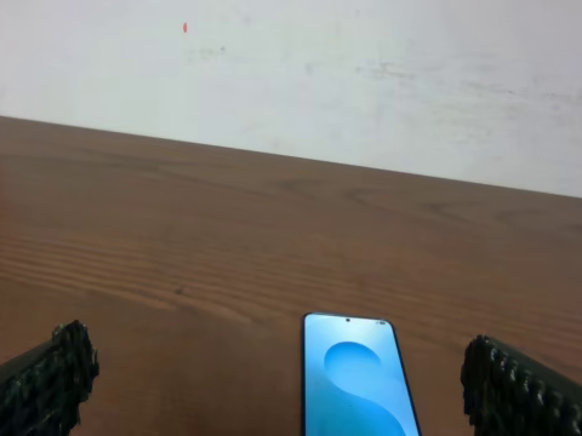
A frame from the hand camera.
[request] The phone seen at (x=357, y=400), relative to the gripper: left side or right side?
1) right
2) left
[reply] 1) right
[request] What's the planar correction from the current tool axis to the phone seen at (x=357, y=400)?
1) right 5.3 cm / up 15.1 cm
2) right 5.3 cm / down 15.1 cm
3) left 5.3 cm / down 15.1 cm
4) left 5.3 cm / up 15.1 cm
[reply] 2) right 5.3 cm / down 15.1 cm
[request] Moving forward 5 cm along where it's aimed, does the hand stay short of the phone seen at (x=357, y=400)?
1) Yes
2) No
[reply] 1) Yes
